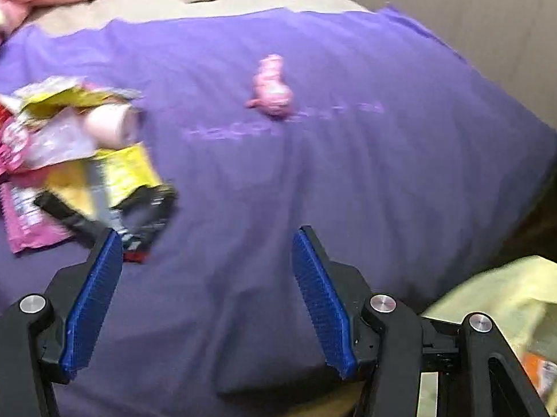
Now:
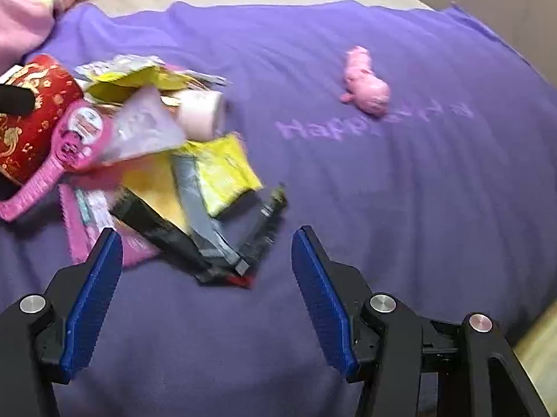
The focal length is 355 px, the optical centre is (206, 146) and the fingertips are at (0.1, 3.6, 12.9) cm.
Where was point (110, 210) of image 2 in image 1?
[33, 202]
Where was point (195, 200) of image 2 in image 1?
[101, 195]
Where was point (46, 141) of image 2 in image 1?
out of view
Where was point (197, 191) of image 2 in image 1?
[104, 189]
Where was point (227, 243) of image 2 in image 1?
[126, 227]
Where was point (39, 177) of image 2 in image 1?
out of view
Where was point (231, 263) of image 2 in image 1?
[126, 242]
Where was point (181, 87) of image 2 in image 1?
[98, 103]
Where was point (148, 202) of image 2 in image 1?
[64, 196]
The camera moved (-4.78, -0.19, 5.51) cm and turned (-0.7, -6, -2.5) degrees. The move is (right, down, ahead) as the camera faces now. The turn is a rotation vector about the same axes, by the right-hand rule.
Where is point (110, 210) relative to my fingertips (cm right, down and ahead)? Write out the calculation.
Match in image 1: (33, 202)
Lens distortion: too large to triangulate
Depth by eye ≈ 18.7 cm
Right of the camera ≈ -5.3 cm
Down from the camera ≈ 3.5 cm
From the fingertips = (right, down, depth) - fingertips = (-5.3, 3.5, 18.7) - (0.1, 3.6, 12.9) = (-5.4, -0.1, 5.8) cm
Between the fingers? no
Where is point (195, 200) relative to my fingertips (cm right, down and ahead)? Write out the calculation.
Match in image 1: (101, 195)
Lens distortion: too large to triangulate
Depth by eye ≈ 21.9 cm
Right of the camera = (x - centre x) × depth / focal length = (195 - 206) × 21.9 / 355 = -0.7 cm
Down from the camera = (y - centre y) × depth / focal length = (200 - 146) × 21.9 / 355 = 3.3 cm
From the fingertips = (right, down, depth) - fingertips = (-0.7, 3.3, 21.9) - (0.1, 3.6, 12.9) = (-0.8, -0.3, 9.0) cm
Between the fingers? no
